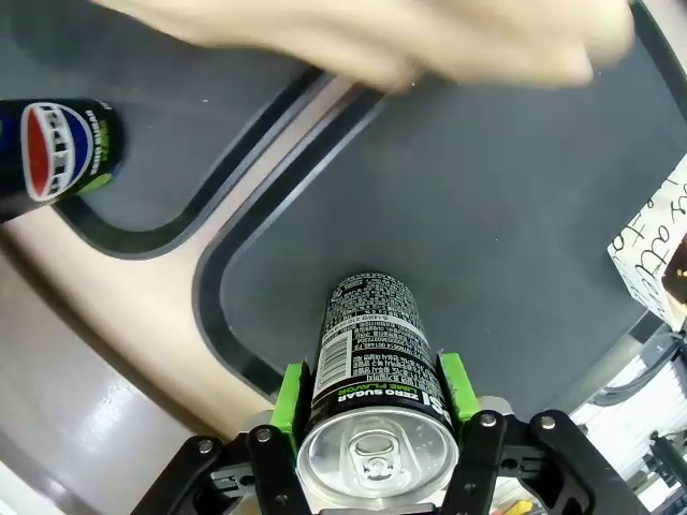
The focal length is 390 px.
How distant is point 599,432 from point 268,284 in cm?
56.8

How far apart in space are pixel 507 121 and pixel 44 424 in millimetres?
439

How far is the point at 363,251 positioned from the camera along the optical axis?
0.21 meters

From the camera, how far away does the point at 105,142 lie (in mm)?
163

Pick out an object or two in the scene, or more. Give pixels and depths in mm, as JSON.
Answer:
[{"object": "upright black soda can", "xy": [373, 348], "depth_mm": 125}]

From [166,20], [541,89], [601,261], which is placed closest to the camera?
[166,20]

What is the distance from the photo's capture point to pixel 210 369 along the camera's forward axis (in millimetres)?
241

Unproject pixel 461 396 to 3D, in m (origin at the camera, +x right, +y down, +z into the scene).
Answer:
(0.034, 0.037, 0.113)

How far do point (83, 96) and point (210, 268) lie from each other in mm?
134

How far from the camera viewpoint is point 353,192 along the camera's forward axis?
200mm

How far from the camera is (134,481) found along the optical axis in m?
0.28

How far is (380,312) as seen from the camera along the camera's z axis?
0.15m

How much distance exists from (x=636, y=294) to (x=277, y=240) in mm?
237

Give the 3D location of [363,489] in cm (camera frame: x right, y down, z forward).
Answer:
(0.4, 6.6, 10.8)

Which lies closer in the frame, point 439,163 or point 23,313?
point 439,163

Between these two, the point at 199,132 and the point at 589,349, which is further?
the point at 589,349

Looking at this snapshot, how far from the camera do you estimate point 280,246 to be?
210mm

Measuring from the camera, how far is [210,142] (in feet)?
0.62
